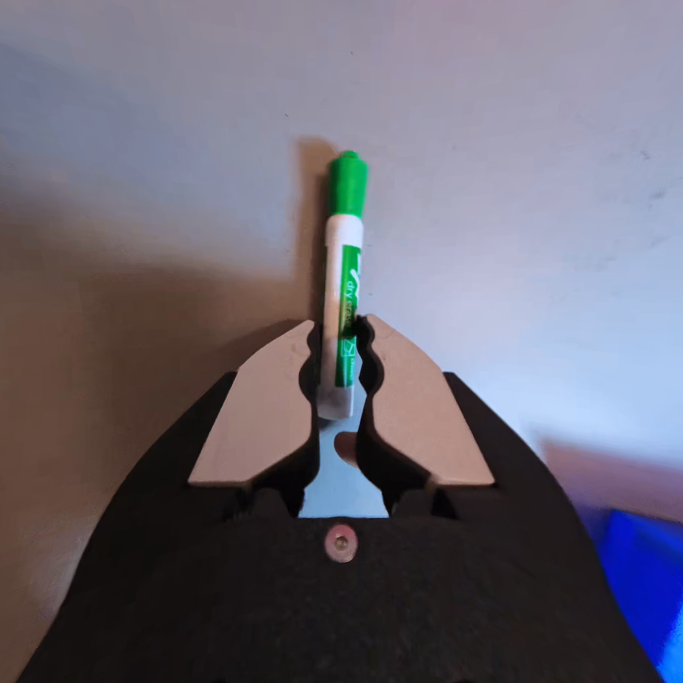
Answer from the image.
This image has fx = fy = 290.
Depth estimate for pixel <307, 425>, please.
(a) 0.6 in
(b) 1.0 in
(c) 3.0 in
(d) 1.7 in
c

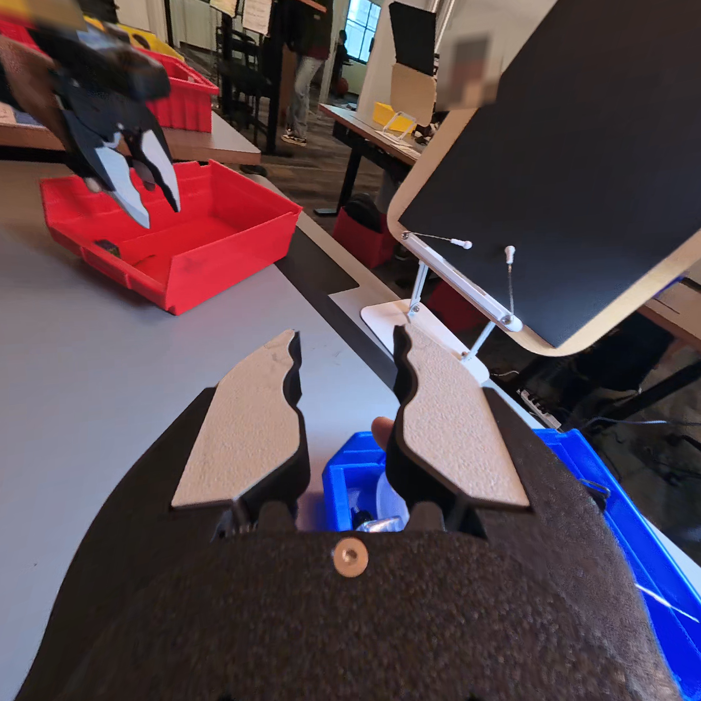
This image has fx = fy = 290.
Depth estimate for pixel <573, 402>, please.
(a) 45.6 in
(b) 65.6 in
b

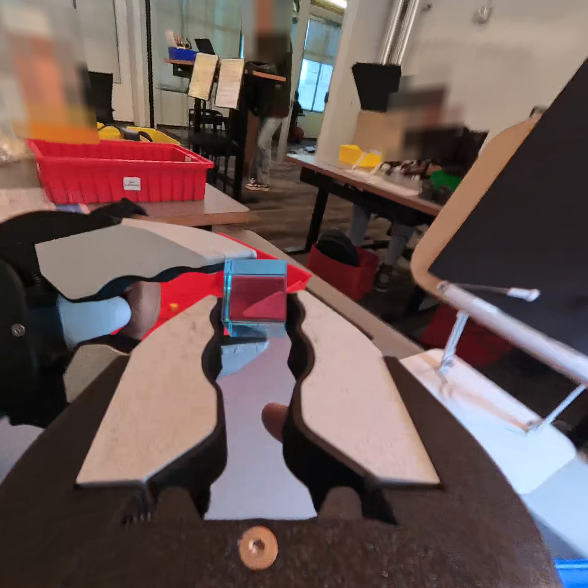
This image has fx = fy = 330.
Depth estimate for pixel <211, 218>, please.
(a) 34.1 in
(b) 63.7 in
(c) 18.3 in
a

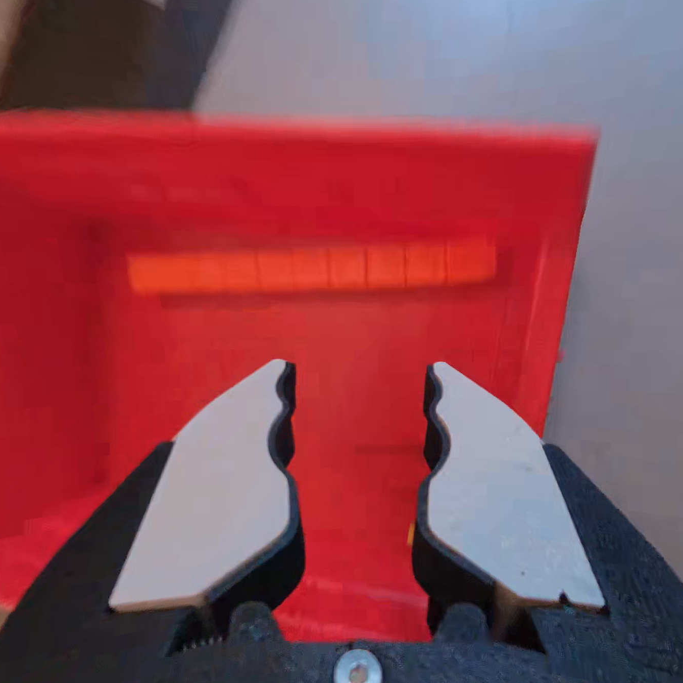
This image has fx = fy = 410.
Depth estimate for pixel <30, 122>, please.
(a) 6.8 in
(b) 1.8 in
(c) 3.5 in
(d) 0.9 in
a

